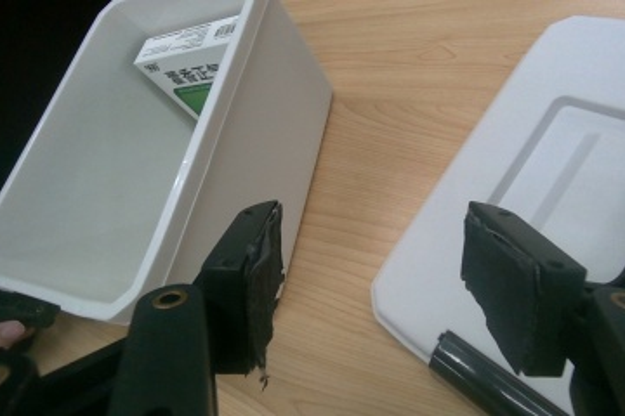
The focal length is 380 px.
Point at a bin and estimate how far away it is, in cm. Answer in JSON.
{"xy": [103, 174], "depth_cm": 31.6}
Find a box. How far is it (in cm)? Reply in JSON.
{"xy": [188, 70], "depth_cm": 31.4}
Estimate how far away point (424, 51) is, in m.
0.319
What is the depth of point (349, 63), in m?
0.350
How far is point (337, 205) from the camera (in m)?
0.296
